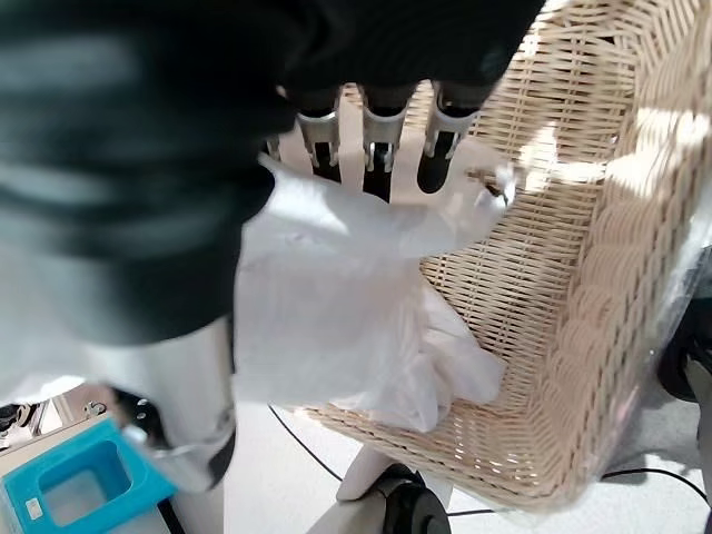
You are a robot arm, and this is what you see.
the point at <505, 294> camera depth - 12 in
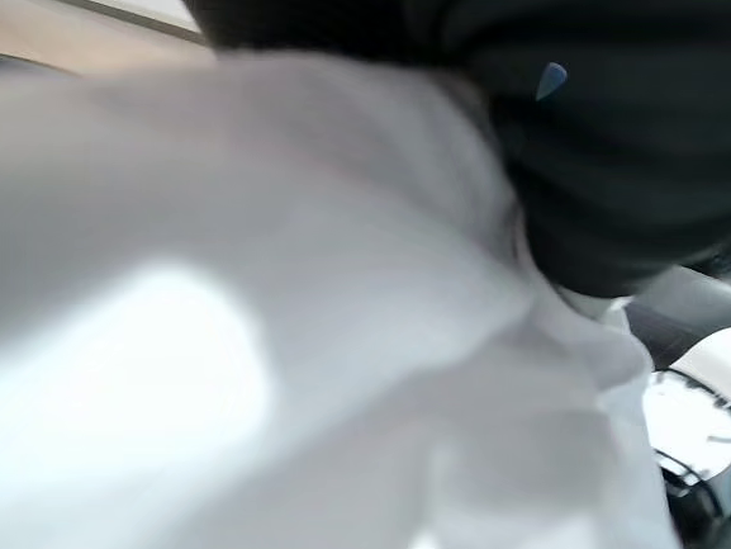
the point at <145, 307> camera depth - 3 in
